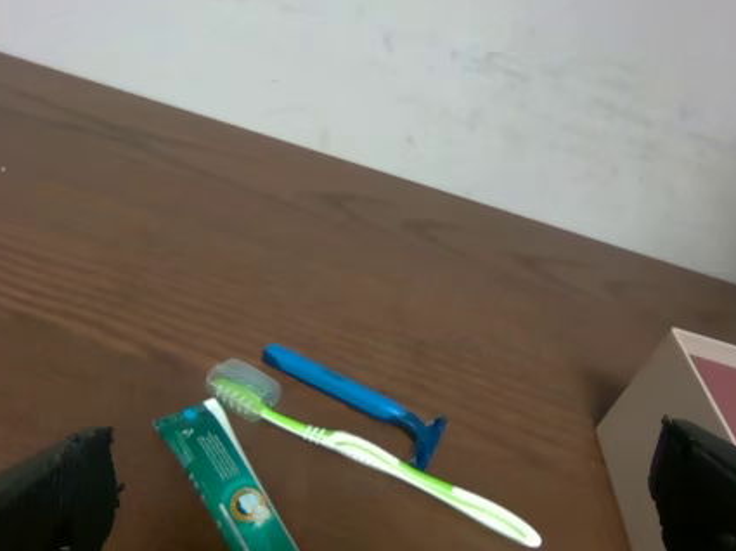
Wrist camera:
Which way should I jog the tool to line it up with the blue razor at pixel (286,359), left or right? left
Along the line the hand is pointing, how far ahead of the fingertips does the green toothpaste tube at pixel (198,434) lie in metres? 0.133
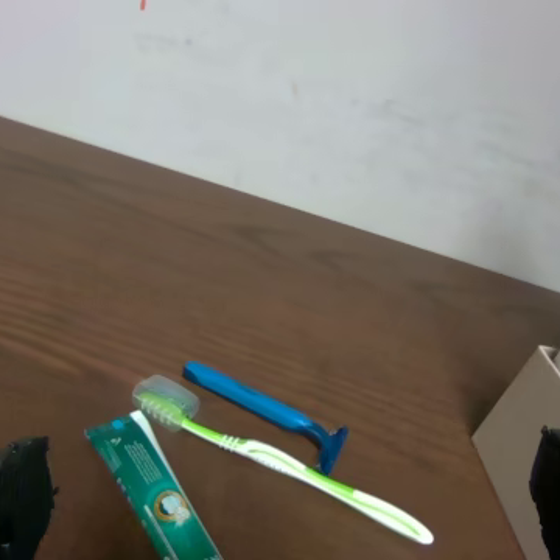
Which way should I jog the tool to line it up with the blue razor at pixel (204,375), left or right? left
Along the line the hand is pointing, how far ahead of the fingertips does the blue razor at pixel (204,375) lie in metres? 0.197
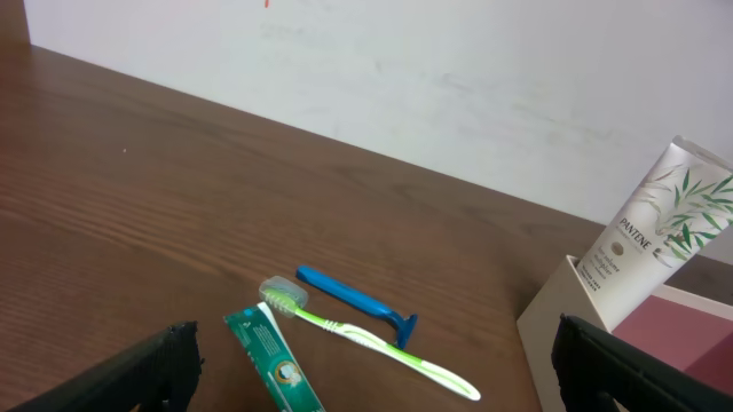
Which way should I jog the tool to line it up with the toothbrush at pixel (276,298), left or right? left
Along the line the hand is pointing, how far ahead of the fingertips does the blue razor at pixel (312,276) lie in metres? 0.196
